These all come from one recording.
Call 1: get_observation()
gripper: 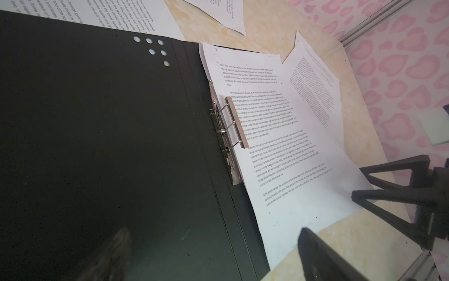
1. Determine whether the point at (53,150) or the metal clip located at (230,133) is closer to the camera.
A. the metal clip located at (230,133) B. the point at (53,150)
B
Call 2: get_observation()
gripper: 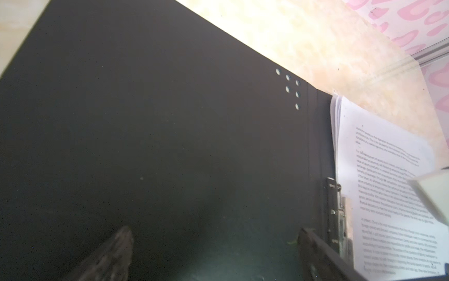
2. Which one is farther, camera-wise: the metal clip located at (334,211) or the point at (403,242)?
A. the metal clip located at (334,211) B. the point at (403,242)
B
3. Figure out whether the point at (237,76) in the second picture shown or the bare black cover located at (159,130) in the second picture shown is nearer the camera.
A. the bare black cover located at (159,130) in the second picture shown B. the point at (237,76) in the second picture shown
A
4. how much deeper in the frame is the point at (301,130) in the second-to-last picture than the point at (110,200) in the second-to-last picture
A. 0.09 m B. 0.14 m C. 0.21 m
C
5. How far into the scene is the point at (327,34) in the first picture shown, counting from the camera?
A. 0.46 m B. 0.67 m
B
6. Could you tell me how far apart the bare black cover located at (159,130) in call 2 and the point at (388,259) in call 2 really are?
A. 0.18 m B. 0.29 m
B
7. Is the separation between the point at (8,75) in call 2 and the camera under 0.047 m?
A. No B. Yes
A
